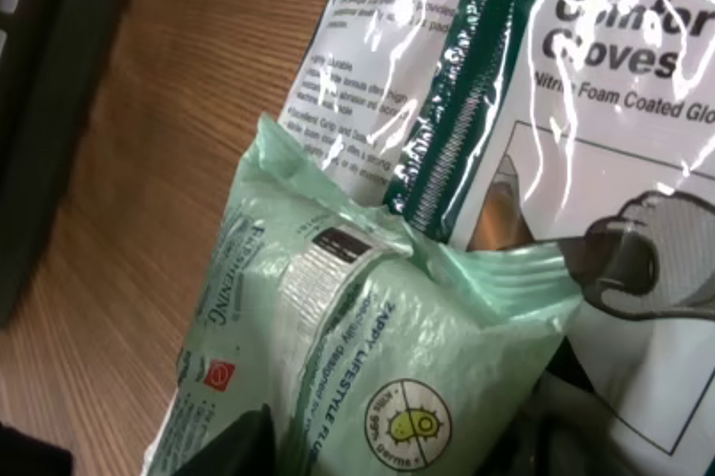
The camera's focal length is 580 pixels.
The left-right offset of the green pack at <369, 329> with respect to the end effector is 0.5 cm left.
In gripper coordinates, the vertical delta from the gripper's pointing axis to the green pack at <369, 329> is 2.2 cm up.
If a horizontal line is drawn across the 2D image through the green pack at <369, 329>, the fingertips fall below it.
